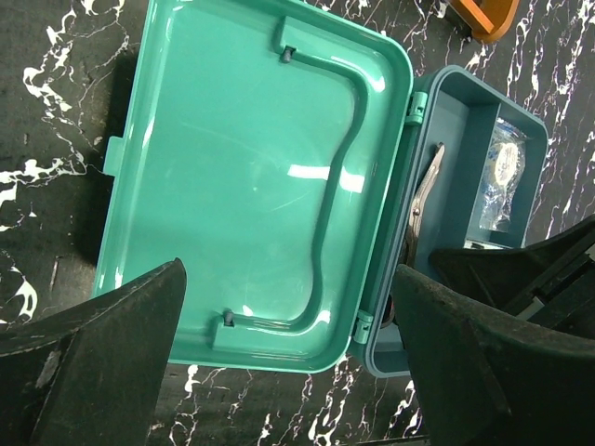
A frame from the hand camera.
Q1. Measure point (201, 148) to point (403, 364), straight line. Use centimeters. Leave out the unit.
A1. 21.0

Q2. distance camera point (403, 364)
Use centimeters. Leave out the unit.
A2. 27.0

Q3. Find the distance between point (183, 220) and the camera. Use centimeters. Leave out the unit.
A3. 21.8

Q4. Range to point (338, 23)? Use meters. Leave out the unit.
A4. 0.211

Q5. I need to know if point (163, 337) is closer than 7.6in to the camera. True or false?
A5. True

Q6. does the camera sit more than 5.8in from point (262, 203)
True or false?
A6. True

